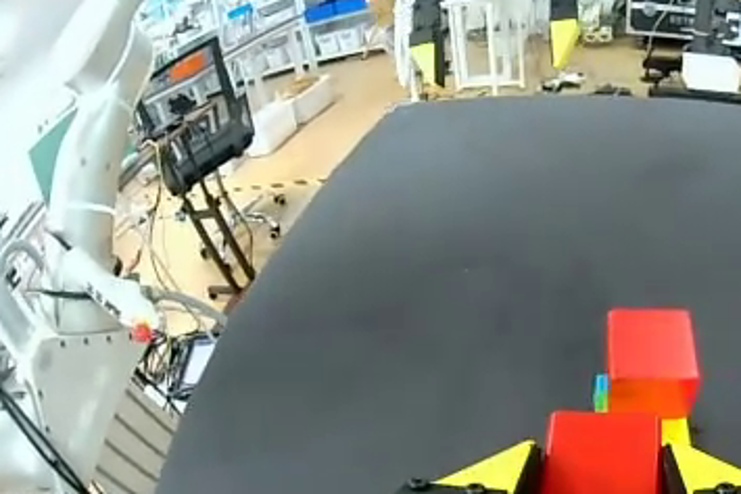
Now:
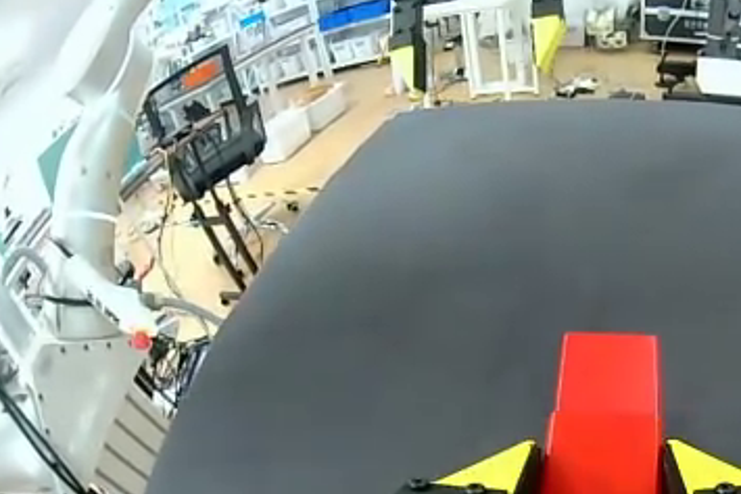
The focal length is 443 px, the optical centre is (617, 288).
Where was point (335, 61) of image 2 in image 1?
[320, 53]
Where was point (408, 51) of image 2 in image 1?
[428, 47]
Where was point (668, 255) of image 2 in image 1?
[671, 245]
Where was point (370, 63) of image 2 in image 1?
[356, 56]
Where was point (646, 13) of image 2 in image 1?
[632, 8]
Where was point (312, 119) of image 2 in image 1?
[298, 112]
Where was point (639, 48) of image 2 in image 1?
[625, 43]
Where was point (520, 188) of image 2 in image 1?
[526, 181]
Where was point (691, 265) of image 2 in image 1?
[693, 255]
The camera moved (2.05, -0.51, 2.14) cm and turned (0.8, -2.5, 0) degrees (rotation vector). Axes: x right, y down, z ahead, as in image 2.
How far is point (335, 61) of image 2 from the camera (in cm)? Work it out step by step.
In image 1: (320, 53)
Lens distortion: too large to triangulate
Depth ~ 338.7 cm
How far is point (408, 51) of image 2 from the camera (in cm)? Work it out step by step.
In image 1: (428, 47)
Lens distortion: too large to triangulate
Depth ~ 25.6 cm
